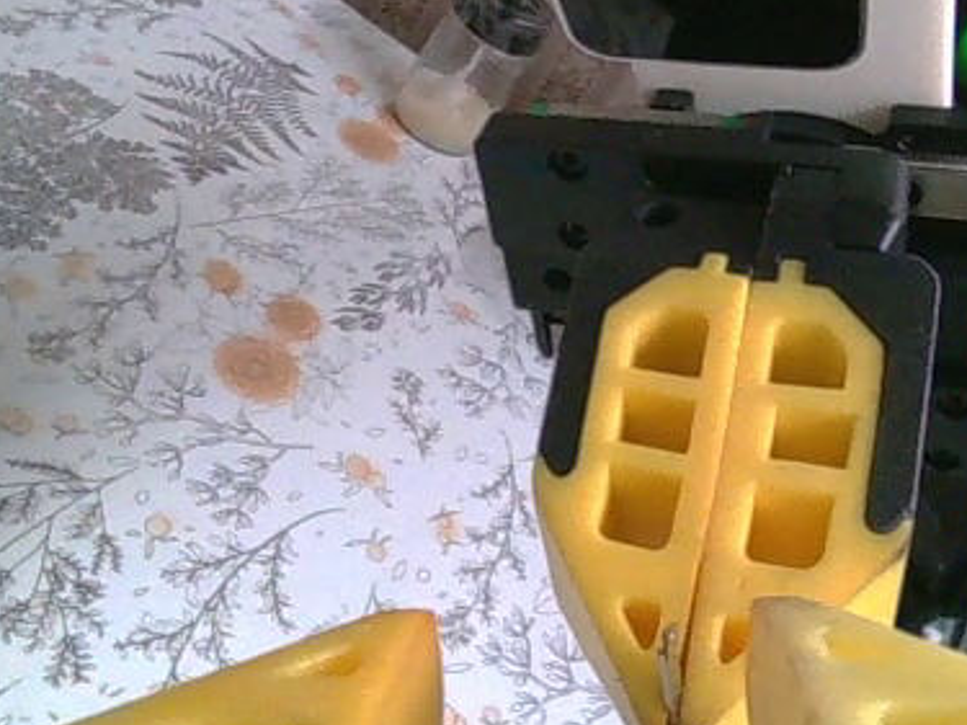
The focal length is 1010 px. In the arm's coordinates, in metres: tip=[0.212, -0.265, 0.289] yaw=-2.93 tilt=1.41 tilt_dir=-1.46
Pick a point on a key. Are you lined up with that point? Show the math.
Key: at (671, 669)
Where the gripper would land if lowered vertically: below the image
Error right in the image ≈ 0.022 m
Error up in the image ≈ 0.016 m
Image right, in the arm's axes = (cos(yaw), sin(yaw)) = (cos(-2.93), sin(-2.93)) = (-0.978, -0.210)
Image up, in the arm's axes = (-sin(yaw), cos(yaw)) = (0.210, -0.978)
Move = error right × image right + error up × image up = 0.022 × (-0.978, -0.210) + 0.016 × (0.210, -0.978) = (-0.018, -0.020) m
New position = tip + move = (0.212, -0.265) + (-0.018, -0.020) = (0.194, -0.285) m
Length of the move = √((-0.018)² + (-0.020)²) = 0.027 m
Lined up (within 0.02 m)? 0.027 ≥ 0.02, so no
